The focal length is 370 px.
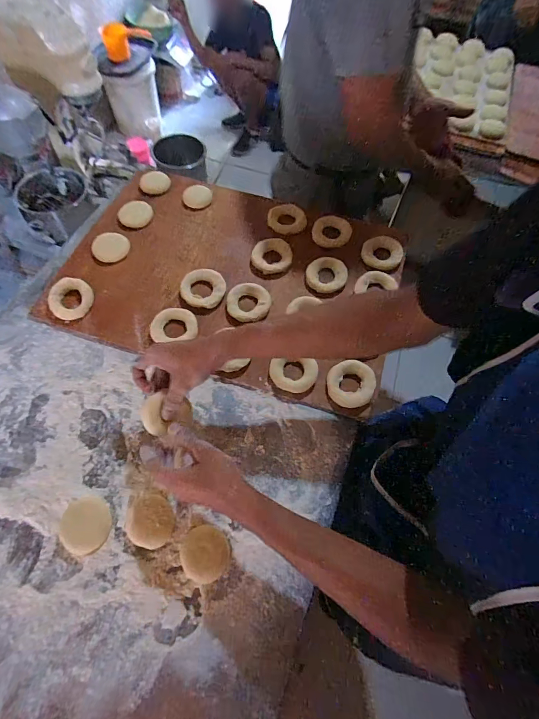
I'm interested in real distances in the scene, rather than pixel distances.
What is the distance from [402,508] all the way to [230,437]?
25.8 cm

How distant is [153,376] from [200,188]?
492mm

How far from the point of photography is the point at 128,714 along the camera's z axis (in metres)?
0.426

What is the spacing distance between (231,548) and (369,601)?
0.669 ft

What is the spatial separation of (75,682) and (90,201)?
2.007 m

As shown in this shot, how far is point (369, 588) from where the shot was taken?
14.48 inches

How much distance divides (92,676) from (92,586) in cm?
9.3

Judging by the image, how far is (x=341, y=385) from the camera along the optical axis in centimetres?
61.3

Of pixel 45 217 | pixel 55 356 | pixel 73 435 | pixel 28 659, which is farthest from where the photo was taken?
pixel 45 217

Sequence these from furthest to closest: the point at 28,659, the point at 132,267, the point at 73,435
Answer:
the point at 132,267 > the point at 73,435 > the point at 28,659

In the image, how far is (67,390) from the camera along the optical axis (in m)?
0.602

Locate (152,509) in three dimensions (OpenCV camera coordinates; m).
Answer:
(-0.159, 0.205, 0.506)

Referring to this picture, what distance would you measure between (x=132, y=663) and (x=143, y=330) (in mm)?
456

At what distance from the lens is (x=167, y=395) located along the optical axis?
1.653 feet

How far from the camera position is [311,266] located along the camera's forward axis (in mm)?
717

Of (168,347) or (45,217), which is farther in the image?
(45,217)

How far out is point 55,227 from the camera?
5.552 feet

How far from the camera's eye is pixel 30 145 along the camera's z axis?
1.456 meters

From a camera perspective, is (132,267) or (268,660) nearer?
(268,660)

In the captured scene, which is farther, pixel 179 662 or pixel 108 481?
pixel 108 481

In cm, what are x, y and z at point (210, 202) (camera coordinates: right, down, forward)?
(-12.7, -33.7, 79.5)

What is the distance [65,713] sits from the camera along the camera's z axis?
1.381 feet

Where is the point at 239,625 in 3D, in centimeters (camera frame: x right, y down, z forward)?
(-3.7, 33.4, 46.6)
